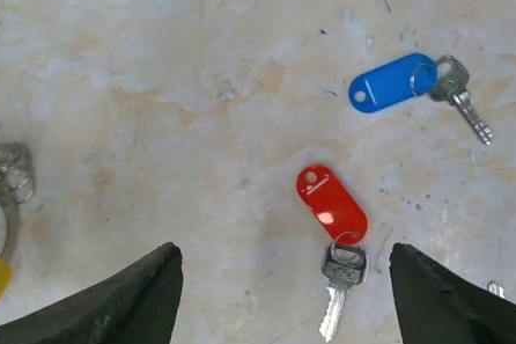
Q1. Numbering the items starting from the image's left edge, which gets number 1, the blue key seen at <407, 78> or the red-tagged key seen at <322, 191>? Format: JSON
A1. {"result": "the red-tagged key"}

Q2. Would the red-tagged key seen at <322, 191> have to move leftward in the image to sit directly above or below the small key seen at <448, 89>? Format: JSON
A2. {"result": "no"}

Q3. If the blue key seen at <407, 78> is the target, is a leftward correction in the camera view the wrong move? Format: JSON
A3. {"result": "yes"}

